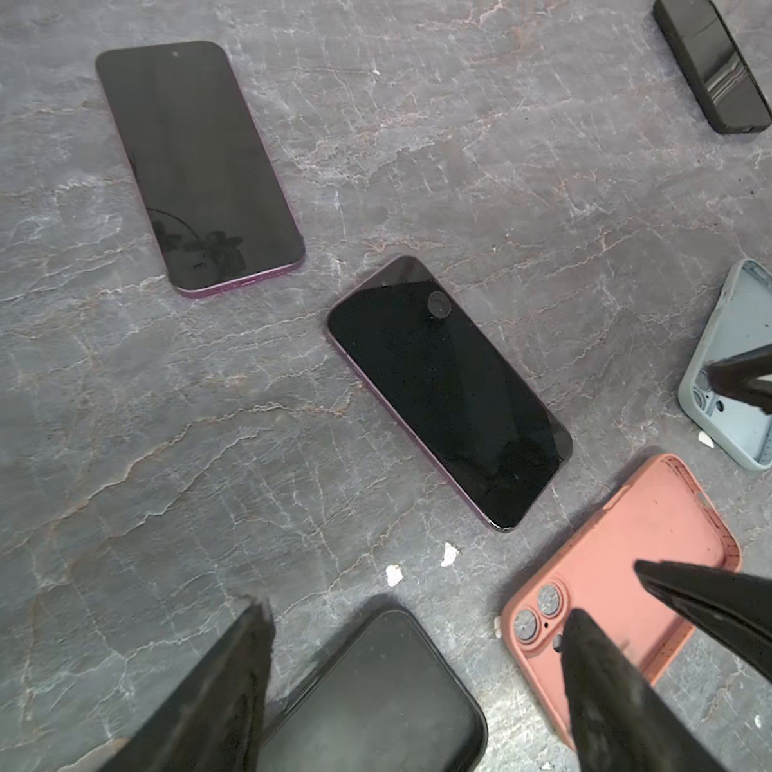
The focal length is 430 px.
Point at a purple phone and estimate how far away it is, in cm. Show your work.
Location: (417, 349)
Endpoints: (360, 285), (540, 492)
Span in pixels = sqrt((540 - 360)^2 + (492 - 285)^2) = 274 px
Actual span: about 14.5 cm
Distance = focal length * actual span / span in pixels = 430 * 14.5 / 274 = 22.8 cm
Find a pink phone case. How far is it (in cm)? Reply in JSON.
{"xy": [657, 521], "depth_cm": 25.4}
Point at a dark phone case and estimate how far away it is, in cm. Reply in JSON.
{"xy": [722, 127], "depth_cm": 38.5}
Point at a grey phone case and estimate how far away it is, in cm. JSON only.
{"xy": [760, 314], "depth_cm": 32.9}
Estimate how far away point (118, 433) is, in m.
0.197
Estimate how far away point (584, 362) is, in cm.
27.7
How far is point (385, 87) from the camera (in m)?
0.301
